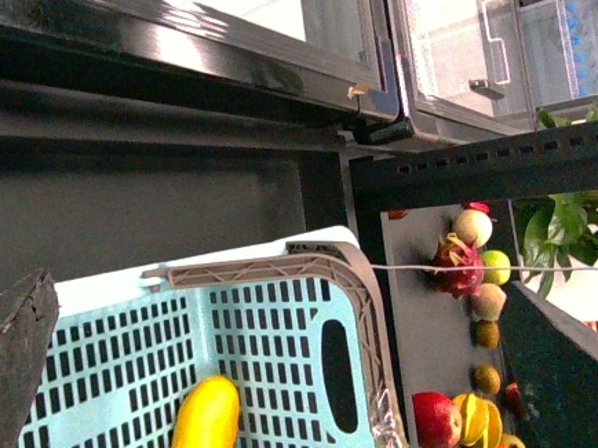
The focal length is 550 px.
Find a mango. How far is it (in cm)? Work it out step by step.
Position in the image: (203, 439)
Edge pixels: (174, 433), (233, 447)
Size in pixels = √((233 − 174)² + (447 − 433)²) = 61 px
Real size ≈ 6.2 cm
Distance from the camera = focal length × real size ÷ size in pixels = 550 × 6.2 ÷ 61 = 55.9 cm
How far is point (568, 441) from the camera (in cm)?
8.2
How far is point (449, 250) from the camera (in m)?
1.08
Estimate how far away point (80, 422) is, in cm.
49.7
